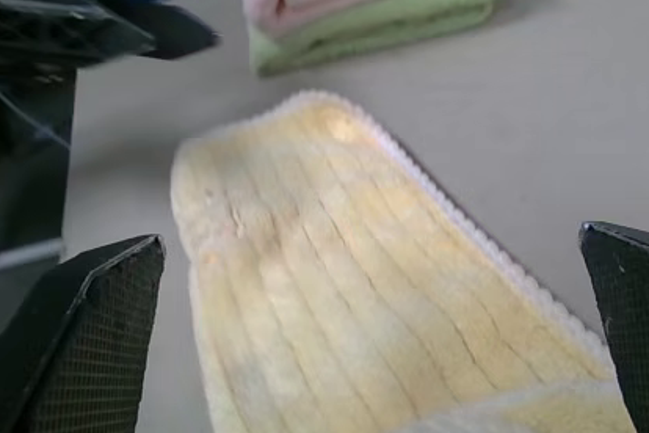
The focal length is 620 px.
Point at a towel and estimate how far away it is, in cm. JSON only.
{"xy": [340, 308], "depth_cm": 23.0}
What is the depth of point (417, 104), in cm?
36.0
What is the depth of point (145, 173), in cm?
37.5
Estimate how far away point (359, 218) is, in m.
0.269
